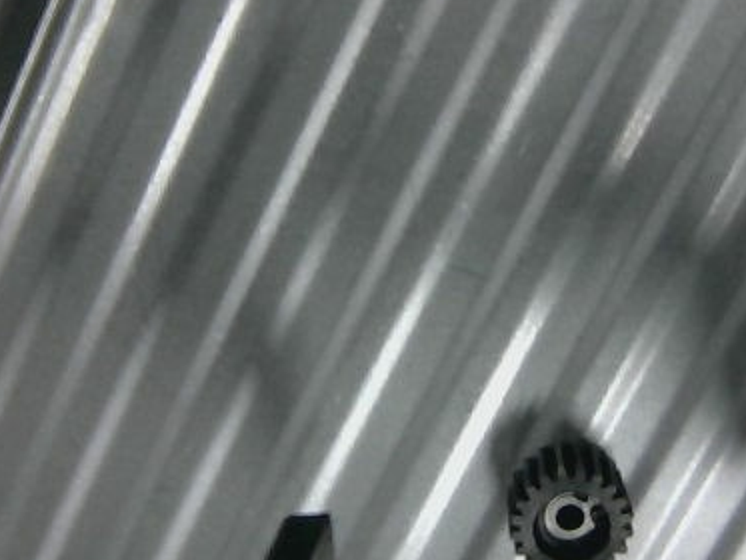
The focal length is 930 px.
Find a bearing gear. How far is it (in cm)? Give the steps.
Location: (569, 499)
Opposite edges: (509, 510), (631, 510)
Span in the image = 631 - 509 = 122 px
True span ≈ 2.1 cm
Depth = focal length · true span / span in the image = 930 · 2.1 / 122 = 16.0 cm
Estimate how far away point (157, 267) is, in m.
0.166
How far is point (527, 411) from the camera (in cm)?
16.8
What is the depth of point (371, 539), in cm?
17.3
